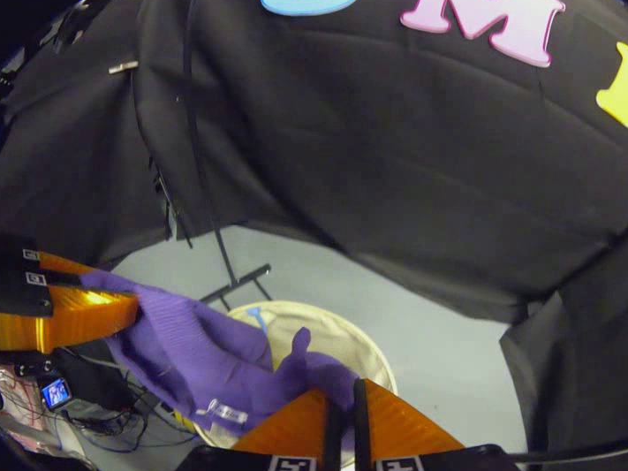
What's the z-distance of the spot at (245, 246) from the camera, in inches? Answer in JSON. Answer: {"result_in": 43.0}
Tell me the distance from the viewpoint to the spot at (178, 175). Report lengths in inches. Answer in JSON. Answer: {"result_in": 40.4}
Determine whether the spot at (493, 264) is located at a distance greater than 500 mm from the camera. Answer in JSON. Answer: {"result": true}
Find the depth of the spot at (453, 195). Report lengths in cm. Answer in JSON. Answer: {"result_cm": 67.6}
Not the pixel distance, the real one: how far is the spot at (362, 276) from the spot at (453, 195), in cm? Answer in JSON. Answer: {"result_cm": 45.6}
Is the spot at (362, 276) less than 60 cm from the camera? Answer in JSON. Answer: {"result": false}
